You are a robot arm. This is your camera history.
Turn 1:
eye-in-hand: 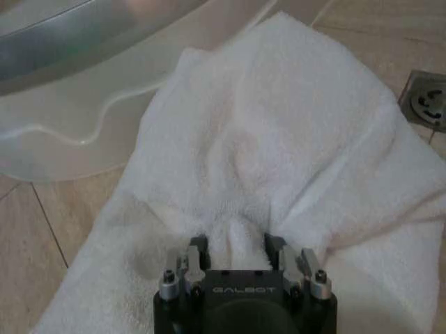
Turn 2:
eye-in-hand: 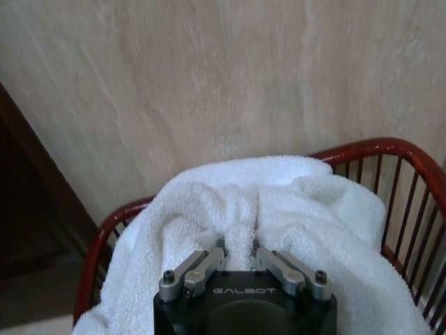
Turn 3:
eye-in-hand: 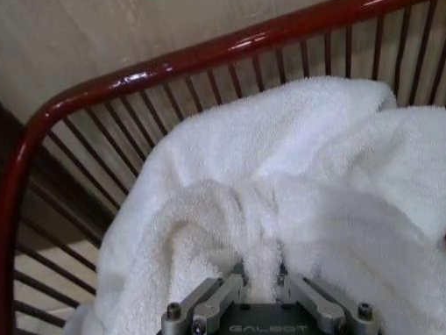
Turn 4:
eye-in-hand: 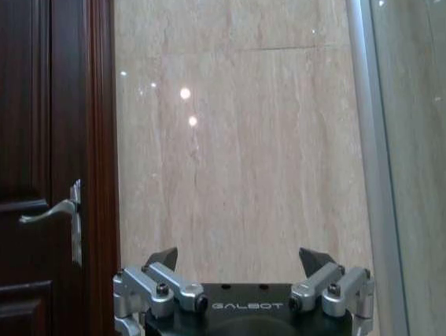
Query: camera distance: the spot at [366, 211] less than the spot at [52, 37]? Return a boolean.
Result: True
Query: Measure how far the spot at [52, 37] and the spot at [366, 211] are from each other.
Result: 79.4 centimetres.
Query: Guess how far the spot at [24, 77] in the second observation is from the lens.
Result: 24.2 centimetres.
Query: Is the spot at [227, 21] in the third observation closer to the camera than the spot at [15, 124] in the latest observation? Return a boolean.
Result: True
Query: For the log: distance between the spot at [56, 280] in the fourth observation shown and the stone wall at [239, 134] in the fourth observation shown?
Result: 48.3 centimetres.
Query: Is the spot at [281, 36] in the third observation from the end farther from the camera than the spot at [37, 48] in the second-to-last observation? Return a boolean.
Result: False
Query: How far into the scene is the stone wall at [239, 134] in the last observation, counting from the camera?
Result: 53.3 centimetres.
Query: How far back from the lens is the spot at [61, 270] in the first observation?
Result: 35.3 centimetres.
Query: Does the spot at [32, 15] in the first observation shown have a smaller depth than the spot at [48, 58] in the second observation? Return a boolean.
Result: False
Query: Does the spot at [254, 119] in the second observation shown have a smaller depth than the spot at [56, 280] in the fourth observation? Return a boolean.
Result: True
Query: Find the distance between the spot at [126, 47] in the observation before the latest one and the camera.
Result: 25.9 centimetres.
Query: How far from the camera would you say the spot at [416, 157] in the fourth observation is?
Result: 52.5 centimetres.
